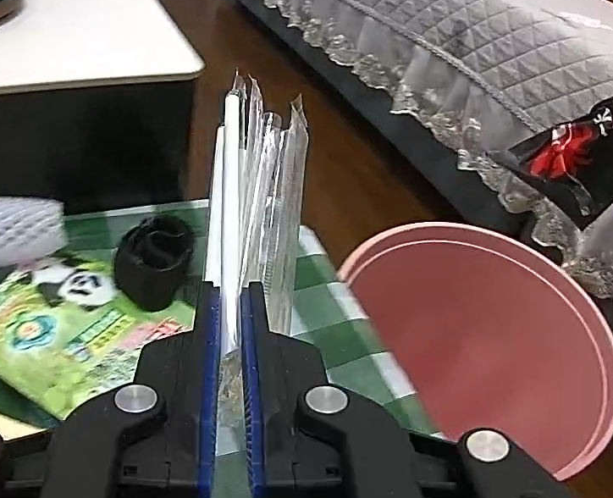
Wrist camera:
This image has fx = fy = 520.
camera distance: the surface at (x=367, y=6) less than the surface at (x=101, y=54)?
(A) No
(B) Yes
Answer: (A) No
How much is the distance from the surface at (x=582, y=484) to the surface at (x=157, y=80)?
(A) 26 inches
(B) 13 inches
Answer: (A) 26 inches
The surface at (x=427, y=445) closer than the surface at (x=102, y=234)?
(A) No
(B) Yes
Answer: (B) Yes
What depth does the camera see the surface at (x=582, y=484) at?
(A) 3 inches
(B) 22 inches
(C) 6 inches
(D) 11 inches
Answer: (B) 22 inches
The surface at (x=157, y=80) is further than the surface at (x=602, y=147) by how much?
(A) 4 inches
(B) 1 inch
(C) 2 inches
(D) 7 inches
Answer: (A) 4 inches
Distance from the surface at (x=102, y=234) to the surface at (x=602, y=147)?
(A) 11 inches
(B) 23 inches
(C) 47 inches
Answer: (A) 11 inches
